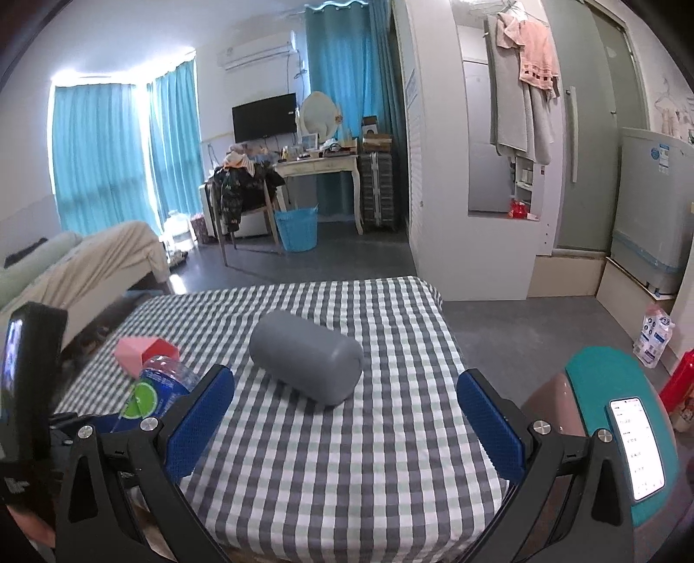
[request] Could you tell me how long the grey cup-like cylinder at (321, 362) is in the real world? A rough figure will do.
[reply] Around 116 millimeters
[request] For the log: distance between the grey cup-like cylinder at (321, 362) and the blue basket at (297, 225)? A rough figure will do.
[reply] Around 1897 millimeters
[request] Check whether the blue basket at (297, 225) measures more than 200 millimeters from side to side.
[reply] Yes
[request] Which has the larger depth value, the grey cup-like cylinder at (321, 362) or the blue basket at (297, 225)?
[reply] The blue basket
